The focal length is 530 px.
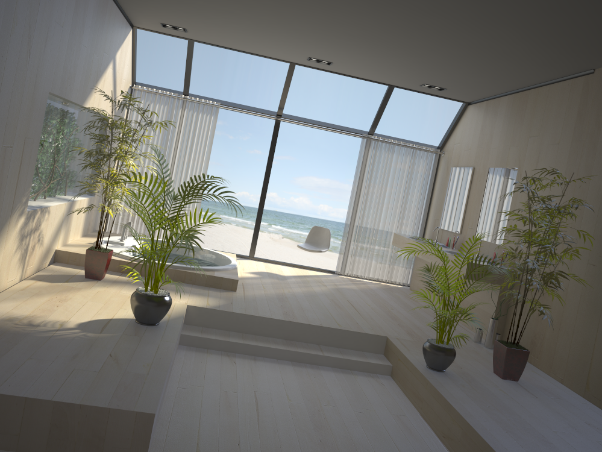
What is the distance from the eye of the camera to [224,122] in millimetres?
17425

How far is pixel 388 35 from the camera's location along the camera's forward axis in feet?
16.1

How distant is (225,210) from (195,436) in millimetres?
14967

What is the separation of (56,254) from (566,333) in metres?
4.75

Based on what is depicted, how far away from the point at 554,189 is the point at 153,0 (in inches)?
172

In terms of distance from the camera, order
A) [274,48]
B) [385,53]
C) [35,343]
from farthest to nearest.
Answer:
1. [274,48]
2. [385,53]
3. [35,343]

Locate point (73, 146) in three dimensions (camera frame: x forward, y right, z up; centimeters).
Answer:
(491, -211, 74)

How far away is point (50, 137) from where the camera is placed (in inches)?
180

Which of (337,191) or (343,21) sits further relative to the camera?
(337,191)

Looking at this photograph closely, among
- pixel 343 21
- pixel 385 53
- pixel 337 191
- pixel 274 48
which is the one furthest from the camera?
pixel 337 191

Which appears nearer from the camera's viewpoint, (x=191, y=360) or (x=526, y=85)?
(x=191, y=360)

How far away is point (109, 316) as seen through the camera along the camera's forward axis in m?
3.96

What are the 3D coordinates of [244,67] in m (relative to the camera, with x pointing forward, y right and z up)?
(17.35, -1.87, 5.23)

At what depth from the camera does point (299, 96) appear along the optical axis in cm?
1771

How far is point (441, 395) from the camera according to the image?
3733 mm

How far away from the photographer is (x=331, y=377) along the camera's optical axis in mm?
4401

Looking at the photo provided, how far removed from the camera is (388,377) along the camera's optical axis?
15.4ft

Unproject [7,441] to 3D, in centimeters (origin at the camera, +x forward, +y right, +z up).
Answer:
(257, -138, -101)

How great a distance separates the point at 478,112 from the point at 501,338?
2.99 m

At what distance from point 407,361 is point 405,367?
7 centimetres

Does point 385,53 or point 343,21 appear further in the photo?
point 385,53

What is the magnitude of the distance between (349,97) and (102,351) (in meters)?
15.6

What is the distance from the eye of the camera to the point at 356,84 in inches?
697
